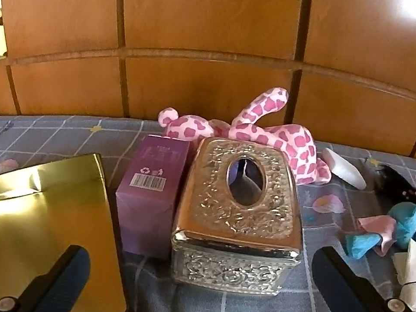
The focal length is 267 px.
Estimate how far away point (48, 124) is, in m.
0.594
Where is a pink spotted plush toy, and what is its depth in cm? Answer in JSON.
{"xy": [246, 135], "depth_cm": 35.5}
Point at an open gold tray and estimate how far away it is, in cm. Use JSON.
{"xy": [25, 239], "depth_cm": 31.9}
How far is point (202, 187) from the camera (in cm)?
26.1
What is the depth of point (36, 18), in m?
0.503
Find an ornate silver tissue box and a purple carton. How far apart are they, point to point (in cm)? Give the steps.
Ornate silver tissue box: at (238, 217), depth ≈ 23.3 cm
Purple carton: at (153, 195), depth ≈ 25.9 cm
Difference across the image ≈ 8.1 cm
Depth difference = 25.9 - 23.3 = 2.6 cm
Total distance = sqrt(difference across the image^2 + depth difference^2) = sqrt(8.1^2 + 2.6^2) = 8.5 cm
